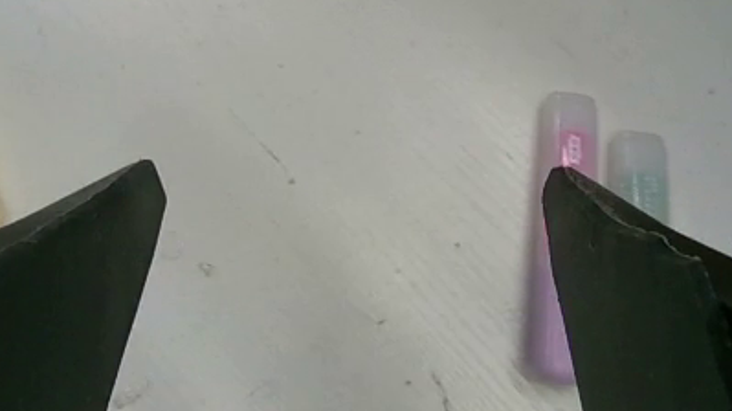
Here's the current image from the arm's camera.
How far would the fingers have to move in a straight line to touch the pink highlighter?

about 175 mm

